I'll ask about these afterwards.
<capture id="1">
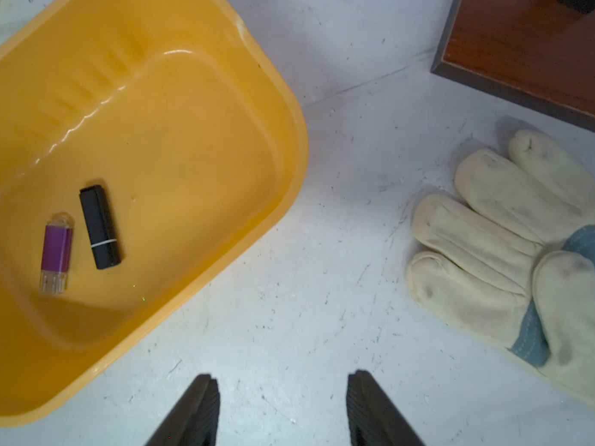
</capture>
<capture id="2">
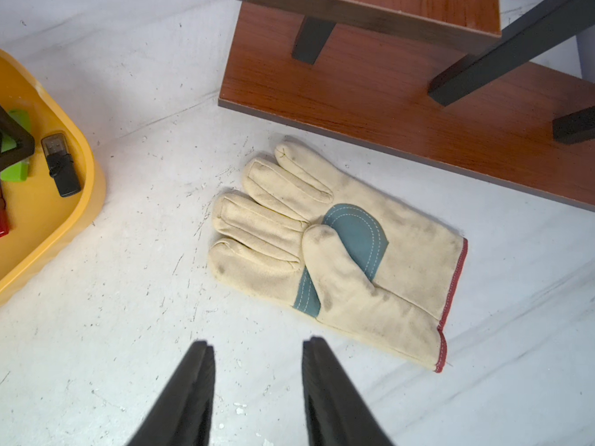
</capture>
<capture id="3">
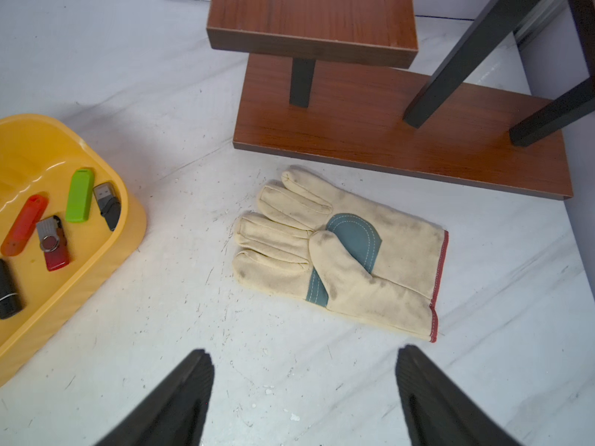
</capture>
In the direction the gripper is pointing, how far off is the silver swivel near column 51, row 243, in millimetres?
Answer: 157
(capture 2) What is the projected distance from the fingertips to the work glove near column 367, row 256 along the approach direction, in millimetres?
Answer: 172
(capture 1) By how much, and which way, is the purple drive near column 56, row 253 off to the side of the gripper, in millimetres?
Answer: left by 165
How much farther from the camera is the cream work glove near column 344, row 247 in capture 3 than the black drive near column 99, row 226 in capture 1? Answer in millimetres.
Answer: 90
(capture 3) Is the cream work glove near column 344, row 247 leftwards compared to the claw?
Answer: nope
